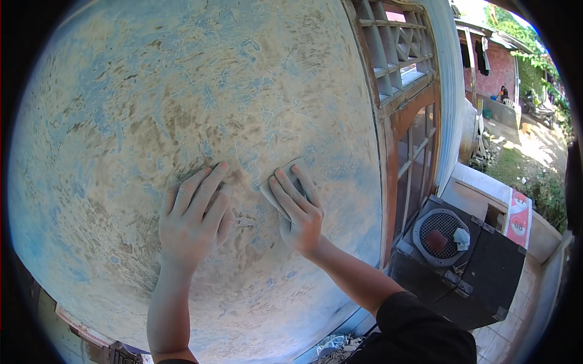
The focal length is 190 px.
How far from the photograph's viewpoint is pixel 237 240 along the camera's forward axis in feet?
1.036

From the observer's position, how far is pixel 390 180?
0.567 m

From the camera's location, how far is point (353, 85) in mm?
318

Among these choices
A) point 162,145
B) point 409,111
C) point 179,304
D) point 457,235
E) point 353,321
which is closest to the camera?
point 162,145

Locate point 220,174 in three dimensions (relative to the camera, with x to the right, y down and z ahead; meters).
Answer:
(-0.096, -0.017, 0.229)

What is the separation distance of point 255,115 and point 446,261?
989 mm

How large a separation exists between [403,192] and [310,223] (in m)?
0.647

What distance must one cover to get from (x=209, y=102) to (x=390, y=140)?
47.1cm

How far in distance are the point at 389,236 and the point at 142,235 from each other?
35.66 inches

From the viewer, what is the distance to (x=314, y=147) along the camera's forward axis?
0.328 metres

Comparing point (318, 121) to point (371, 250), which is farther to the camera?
point (371, 250)

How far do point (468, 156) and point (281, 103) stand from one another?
373.7cm

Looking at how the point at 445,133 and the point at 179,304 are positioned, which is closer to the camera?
the point at 179,304

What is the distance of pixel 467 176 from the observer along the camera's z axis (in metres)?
1.398

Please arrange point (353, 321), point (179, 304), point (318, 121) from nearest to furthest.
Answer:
point (179, 304)
point (318, 121)
point (353, 321)

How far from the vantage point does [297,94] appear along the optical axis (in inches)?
10.50

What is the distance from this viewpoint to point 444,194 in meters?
1.519

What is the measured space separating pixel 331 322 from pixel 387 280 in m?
0.897

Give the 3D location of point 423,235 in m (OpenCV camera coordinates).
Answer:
(0.656, 0.247, 0.772)

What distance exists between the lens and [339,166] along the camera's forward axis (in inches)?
15.17

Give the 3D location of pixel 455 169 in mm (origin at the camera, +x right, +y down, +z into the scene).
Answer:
(1818, -213, 1524)

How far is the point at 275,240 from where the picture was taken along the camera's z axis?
14.44 inches
